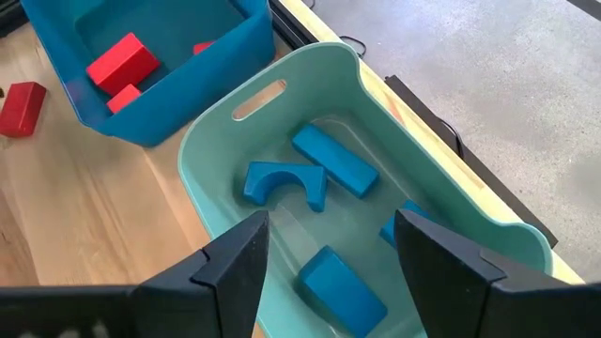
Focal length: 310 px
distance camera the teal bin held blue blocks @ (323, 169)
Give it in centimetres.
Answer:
approximately 24.1 cm
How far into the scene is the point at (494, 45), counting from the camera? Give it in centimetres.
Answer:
approximately 126.4 cm
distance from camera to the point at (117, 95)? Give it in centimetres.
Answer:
approximately 30.0 cm
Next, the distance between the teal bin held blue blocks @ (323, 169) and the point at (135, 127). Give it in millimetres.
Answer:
approximately 170 mm
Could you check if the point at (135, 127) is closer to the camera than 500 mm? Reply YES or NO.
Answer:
YES
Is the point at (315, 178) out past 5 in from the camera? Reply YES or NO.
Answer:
YES
